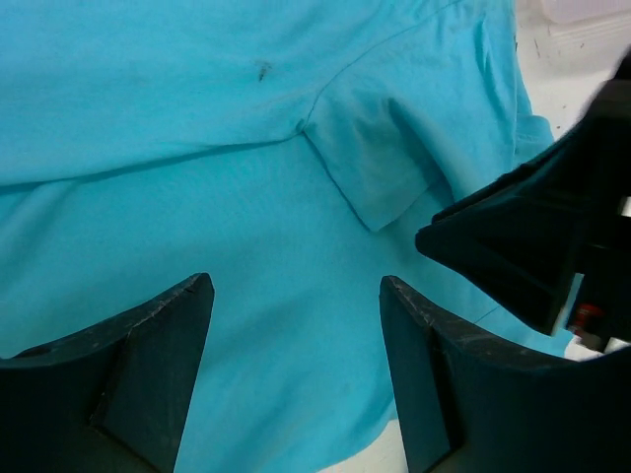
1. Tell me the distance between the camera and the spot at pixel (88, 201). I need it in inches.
7.2
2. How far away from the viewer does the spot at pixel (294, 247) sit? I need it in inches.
8.7
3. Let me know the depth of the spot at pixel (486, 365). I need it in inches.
2.5
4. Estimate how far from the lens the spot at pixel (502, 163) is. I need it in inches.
11.1
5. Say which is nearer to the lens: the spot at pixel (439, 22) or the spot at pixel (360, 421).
spot at pixel (360, 421)
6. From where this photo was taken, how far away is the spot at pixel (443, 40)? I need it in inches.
10.6
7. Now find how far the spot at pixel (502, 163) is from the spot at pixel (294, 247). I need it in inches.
6.8
